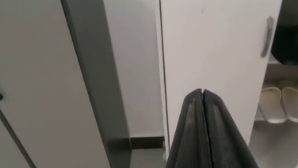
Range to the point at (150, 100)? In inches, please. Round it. 38 inches
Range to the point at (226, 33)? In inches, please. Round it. 20 inches
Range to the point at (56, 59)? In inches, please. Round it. 22 inches
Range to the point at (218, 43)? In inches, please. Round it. 21 inches
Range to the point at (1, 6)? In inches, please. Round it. 20 inches
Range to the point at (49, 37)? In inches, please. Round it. 21 inches
